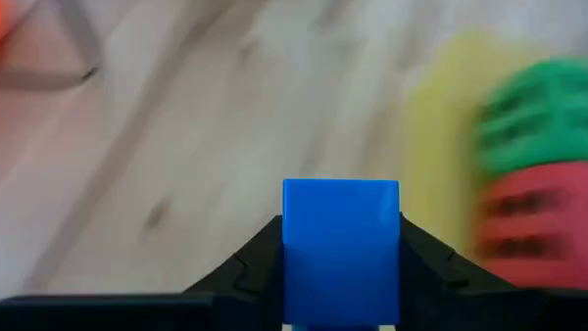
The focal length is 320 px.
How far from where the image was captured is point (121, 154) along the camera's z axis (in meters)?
0.21

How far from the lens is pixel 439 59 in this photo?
0.922 ft

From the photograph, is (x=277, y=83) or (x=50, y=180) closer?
(x=50, y=180)

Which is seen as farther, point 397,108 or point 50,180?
point 397,108

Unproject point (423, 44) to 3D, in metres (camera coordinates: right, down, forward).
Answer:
(0.117, -0.109, 0.283)

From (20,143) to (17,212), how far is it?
44mm

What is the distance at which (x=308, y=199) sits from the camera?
85mm

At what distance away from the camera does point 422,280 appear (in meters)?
0.07

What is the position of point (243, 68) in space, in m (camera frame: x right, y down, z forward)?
(-0.038, -0.074, 0.243)

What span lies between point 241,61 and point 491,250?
0.24m

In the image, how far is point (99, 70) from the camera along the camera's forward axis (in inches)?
8.75

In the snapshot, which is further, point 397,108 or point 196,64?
point 397,108

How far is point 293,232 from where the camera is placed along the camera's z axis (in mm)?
83

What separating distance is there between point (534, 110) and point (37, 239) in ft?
1.09

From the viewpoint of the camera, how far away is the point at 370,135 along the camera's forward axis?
0.25m

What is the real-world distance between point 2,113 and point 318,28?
0.23 m

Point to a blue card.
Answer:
[340, 249]

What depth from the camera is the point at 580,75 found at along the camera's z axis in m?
0.20
